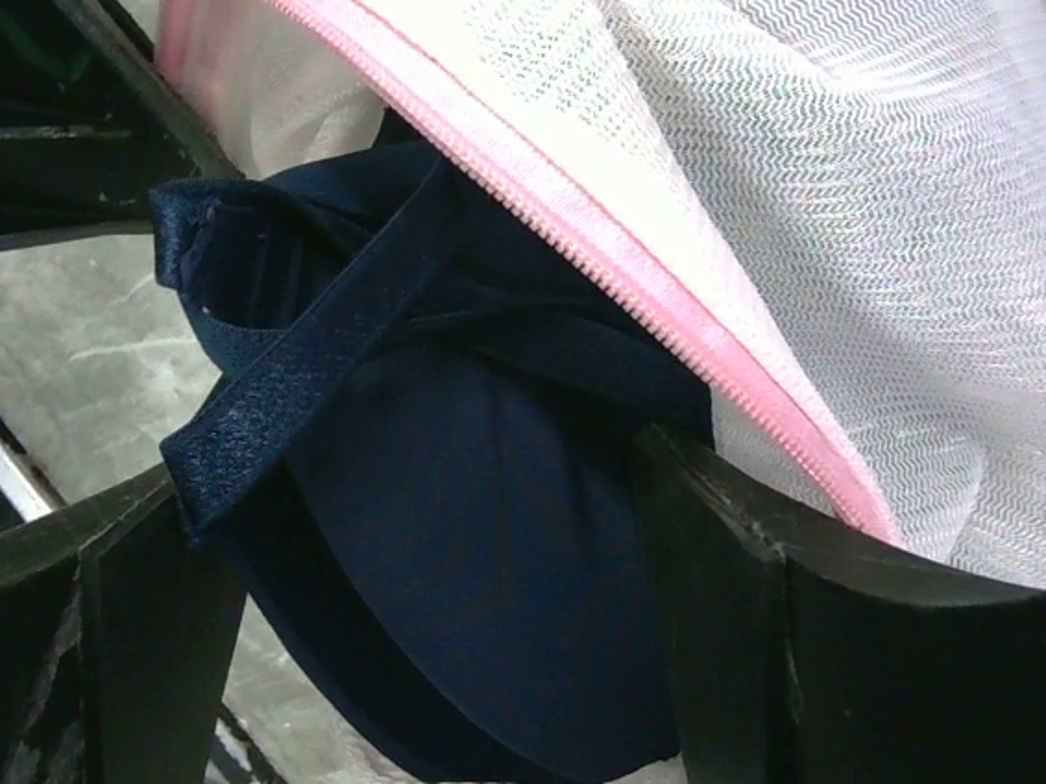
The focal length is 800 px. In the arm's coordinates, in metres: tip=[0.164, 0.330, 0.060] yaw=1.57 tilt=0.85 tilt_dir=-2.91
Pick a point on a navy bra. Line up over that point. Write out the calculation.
Navy bra: at (462, 637)
Going straight down, the gripper lands at: (453, 437)
Error right in the picture ≈ 0.008 m
Error up in the picture ≈ -0.029 m
Picture right, in the arm's axes = (cos(yaw), sin(yaw)) = (cos(1.57), sin(1.57)) = (0.001, 1.000)
Picture up, in the arm's axes = (-sin(yaw), cos(yaw)) = (-1.000, 0.001)
Move = error right * picture right + error up * picture up = 0.008 * (0.001, 1.000) + (-0.029) * (-1.000, 0.001) = (0.029, 0.008) m
Target = tip + move = (0.164, 0.330) + (0.029, 0.008) = (0.193, 0.338) m
Distance to move = sqrt(0.029^2 + 0.008^2) = 0.030 m
Lined up before moving (within 0.02 m)? 0.030 >= 0.02, so no
